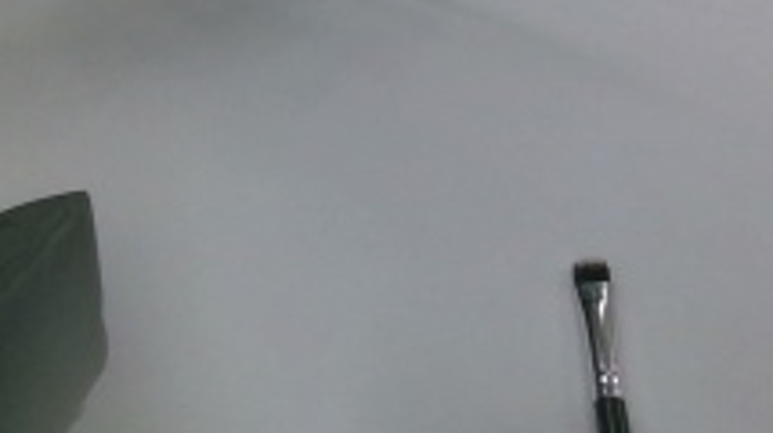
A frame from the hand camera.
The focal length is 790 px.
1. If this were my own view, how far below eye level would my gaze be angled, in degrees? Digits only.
41
